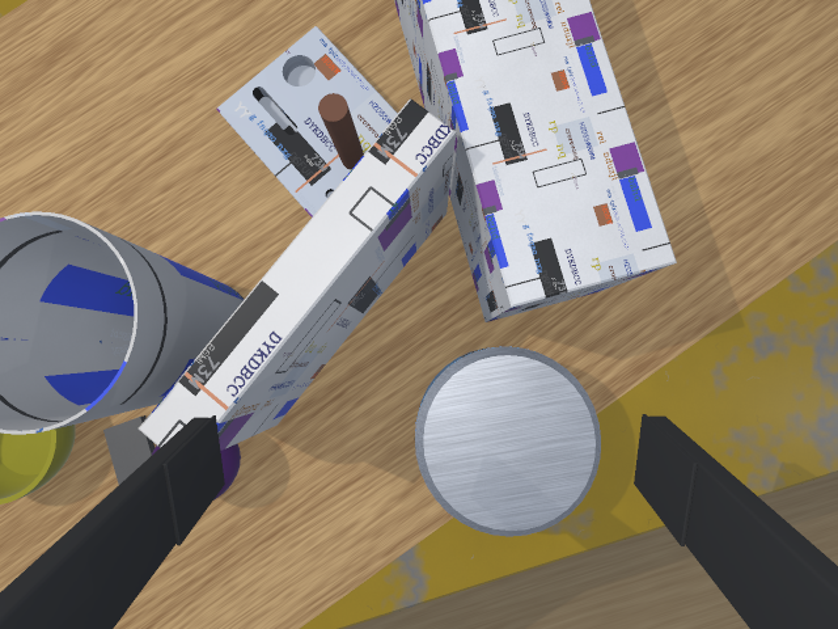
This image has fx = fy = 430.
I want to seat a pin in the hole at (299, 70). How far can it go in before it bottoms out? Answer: 9 mm
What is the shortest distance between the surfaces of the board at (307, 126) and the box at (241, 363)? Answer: 9 mm
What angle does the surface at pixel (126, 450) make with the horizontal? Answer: 0°
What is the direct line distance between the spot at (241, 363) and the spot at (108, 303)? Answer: 111 mm
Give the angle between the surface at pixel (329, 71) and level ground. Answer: 0°
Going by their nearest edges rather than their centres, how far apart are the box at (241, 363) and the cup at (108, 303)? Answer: 9 mm
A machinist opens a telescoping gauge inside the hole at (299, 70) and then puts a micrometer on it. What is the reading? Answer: 18 mm
